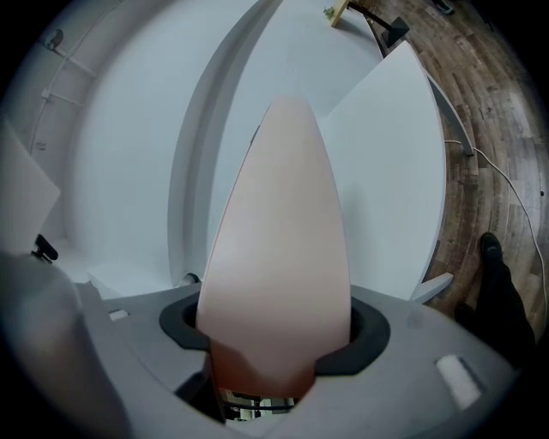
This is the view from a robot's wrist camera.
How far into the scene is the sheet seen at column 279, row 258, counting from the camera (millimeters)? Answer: About 72 mm.
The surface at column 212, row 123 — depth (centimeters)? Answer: About 60.7 cm.
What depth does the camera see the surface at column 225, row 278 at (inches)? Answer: About 2.6 in.
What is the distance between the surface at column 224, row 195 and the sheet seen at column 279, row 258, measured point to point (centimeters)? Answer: About 70.1 cm.
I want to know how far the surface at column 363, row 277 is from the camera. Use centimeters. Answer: About 30.9 cm.
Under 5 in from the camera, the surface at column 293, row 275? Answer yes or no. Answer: Yes.
